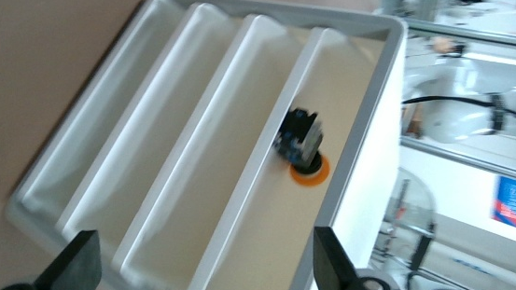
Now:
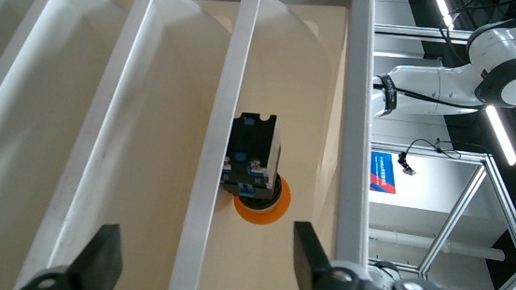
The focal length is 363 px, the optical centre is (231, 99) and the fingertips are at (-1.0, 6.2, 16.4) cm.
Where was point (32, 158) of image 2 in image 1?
[169, 116]
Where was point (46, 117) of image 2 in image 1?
[180, 91]
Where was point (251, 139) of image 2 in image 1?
[298, 125]
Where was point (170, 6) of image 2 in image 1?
[265, 29]
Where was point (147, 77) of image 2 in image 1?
[245, 74]
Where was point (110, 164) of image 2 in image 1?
[213, 126]
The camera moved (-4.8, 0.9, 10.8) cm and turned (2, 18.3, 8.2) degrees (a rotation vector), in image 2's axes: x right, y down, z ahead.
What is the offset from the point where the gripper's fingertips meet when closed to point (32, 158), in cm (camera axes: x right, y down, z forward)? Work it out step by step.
In image 1: (169, 116)
Lens distortion: small, but the parallax is too slight for a reliable depth
Depth by eye ≈ 22.8 cm
Right of the camera ≈ -12.7 cm
Down from the camera ≈ 3.8 cm
From the fingertips = (right, down, depth) − fingertips = (-12.7, 3.8, 22.8) − (-1.0, 6.2, 16.4) = (-11.7, -2.4, 6.4) cm
Between the fingers? no
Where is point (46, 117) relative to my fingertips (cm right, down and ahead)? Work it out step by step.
In image 1: (180, 91)
Lens distortion: small
Without the rotation = (180, 91) rotated by (-2, -18.3, -8.2) degrees = (52, 121)
Parallax in x = 52 − 46 = 6 px, too small to triangulate
Depth by eye ≈ 23.9 cm
Right of the camera = (x − centre x) × depth ÷ focal length = (46 − 231) × 23.9 ÷ 363 = -12.2 cm
Down from the camera = (y − centre y) × depth ÷ focal length = (117 − 99) × 23.9 ÷ 363 = 1.2 cm
From the fingertips = (right, down, depth) − fingertips = (-12.2, 1.2, 23.9) − (-1.0, 6.2, 16.4) = (-11.2, -5.0, 7.5) cm
Between the fingers? no
